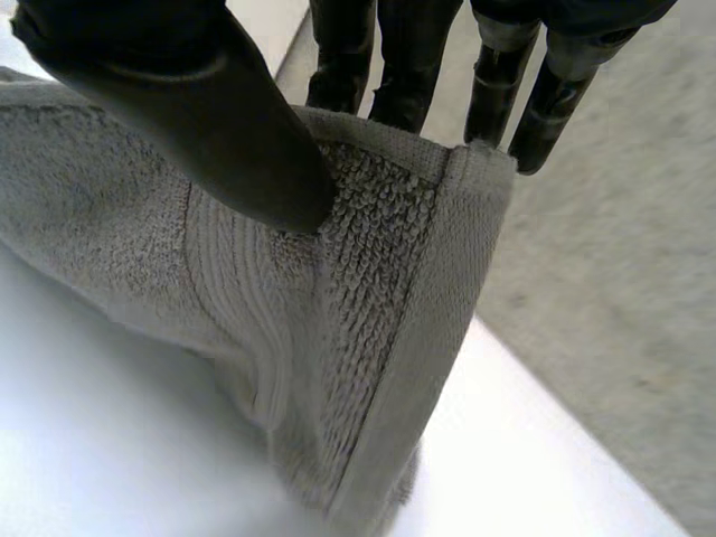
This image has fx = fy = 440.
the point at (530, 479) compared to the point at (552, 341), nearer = point at (530, 479)
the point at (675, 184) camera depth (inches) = 22.9
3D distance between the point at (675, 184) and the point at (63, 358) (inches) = 28.3
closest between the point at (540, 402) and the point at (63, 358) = point at (63, 358)
